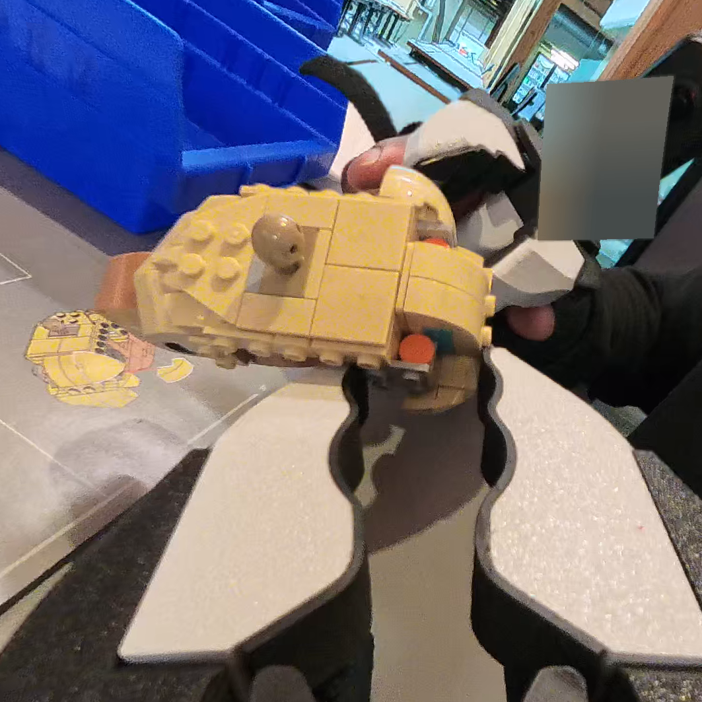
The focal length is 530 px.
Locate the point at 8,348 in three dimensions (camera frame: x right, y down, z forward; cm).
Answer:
(-11.9, 0.1, 21.1)

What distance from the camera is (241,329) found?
0.380 feet

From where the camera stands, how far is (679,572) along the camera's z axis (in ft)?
0.21

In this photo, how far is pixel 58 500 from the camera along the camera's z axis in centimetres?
17.1

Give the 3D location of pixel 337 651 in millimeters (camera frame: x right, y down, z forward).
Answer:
(-1, 42, 71)

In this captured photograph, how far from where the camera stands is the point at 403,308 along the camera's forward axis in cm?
10.9

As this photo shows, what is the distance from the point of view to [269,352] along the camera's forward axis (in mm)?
119

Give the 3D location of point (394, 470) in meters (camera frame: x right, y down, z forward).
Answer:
(0.023, 0.059, 0.253)

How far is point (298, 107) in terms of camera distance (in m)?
0.44

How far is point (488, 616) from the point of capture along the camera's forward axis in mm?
68

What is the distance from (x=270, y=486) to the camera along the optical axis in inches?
3.37

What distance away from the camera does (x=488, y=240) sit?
9.73 inches
